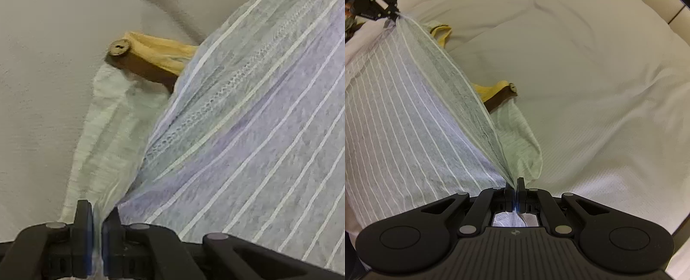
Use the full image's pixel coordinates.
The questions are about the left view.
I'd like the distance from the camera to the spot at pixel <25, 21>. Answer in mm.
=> 258 mm
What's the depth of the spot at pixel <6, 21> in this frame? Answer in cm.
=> 25.4 cm
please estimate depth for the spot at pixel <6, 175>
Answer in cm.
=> 22.1 cm
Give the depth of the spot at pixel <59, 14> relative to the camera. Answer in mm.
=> 267 mm
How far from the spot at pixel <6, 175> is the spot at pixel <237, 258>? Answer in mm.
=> 186 mm
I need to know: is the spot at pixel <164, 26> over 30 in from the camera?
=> Nope
